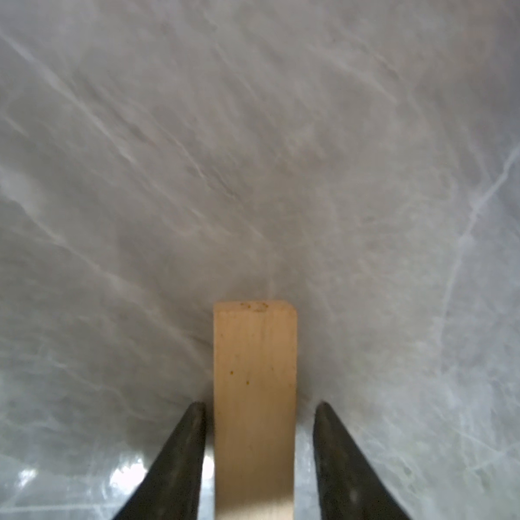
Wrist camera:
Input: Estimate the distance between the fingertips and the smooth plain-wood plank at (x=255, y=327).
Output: roughly 0.03 m
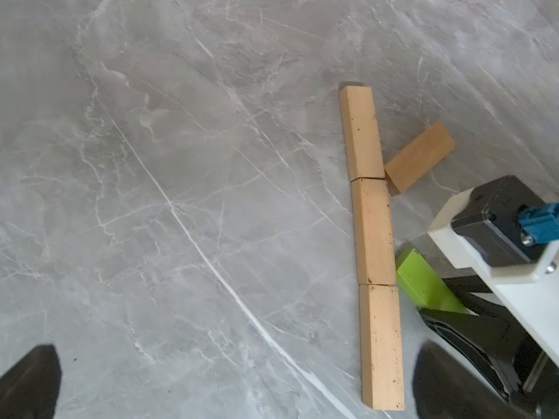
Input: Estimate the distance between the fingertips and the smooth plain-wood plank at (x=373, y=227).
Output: roughly 0.22 m
